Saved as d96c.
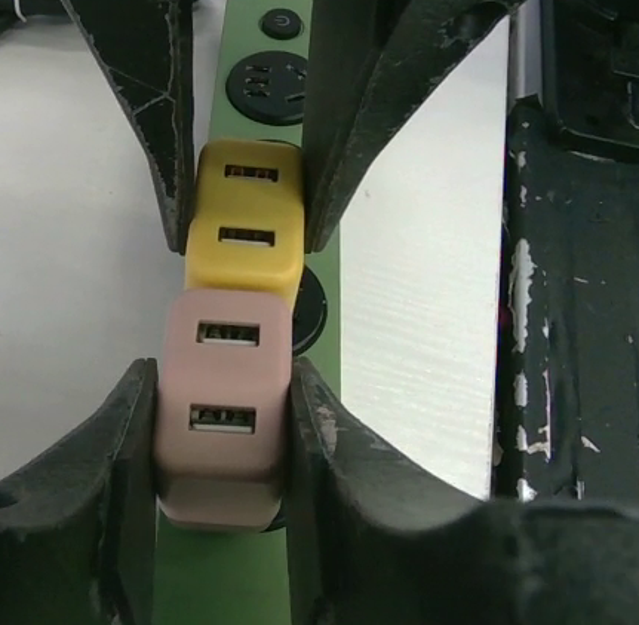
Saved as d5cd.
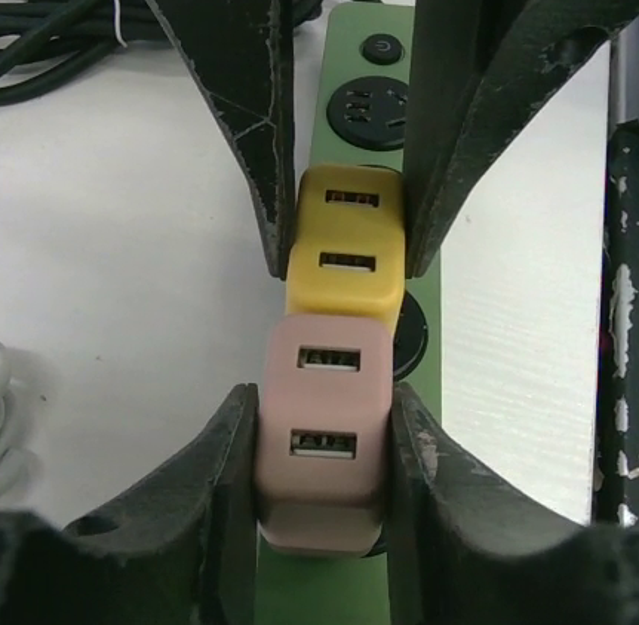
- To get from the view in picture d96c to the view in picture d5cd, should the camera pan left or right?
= left
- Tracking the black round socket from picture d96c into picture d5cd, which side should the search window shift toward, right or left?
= right
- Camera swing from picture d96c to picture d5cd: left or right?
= left
